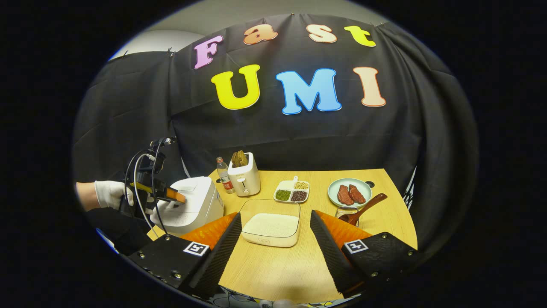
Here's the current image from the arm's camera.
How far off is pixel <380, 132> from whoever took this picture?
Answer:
Depth: 63.4cm.
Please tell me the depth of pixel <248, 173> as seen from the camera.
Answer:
The depth is 56.4cm.
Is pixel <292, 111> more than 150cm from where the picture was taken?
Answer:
no
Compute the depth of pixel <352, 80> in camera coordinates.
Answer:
Close to 55.6cm.
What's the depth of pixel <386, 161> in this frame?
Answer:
69.3cm or so.
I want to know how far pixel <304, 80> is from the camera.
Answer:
Around 62.7cm.
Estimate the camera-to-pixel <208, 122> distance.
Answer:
85.4cm from the camera.
